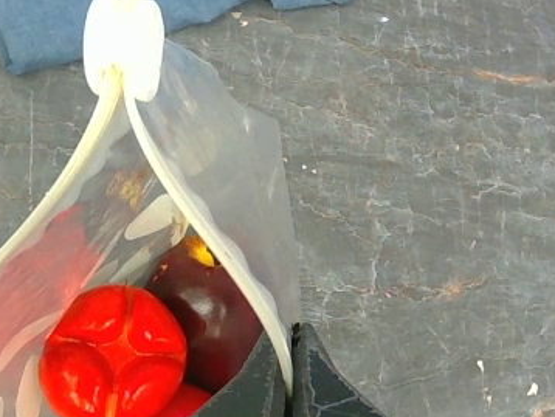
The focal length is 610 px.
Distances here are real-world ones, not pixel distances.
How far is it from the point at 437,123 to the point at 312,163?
10.5 cm

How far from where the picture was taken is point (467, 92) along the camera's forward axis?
17.94 inches

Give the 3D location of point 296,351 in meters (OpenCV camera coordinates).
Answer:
(0.004, 0.029, 0.122)

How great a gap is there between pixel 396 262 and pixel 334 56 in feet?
0.488

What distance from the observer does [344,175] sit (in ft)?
1.348

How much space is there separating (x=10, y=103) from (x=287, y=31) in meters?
0.183

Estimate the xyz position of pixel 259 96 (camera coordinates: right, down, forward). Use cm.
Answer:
(-1.1, -7.2, 40.5)

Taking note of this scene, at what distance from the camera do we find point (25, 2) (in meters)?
0.353

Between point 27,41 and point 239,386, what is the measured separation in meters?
0.305

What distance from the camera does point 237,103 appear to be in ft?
1.302

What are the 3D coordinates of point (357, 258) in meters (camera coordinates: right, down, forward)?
(0.053, 0.033, 0.400)

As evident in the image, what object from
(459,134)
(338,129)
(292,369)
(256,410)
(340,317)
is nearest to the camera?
(256,410)

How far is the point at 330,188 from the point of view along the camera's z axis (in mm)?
406

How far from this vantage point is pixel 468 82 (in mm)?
458

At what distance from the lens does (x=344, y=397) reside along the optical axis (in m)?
0.095

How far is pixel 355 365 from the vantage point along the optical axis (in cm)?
38.4

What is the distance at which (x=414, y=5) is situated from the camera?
1.502 ft

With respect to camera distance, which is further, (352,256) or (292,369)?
(352,256)

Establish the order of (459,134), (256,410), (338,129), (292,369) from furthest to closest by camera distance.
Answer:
(459,134) > (338,129) > (292,369) > (256,410)

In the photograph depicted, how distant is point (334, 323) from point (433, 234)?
0.098 m

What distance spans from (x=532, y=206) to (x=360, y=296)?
16.0cm

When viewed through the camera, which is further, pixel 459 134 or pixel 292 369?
pixel 459 134
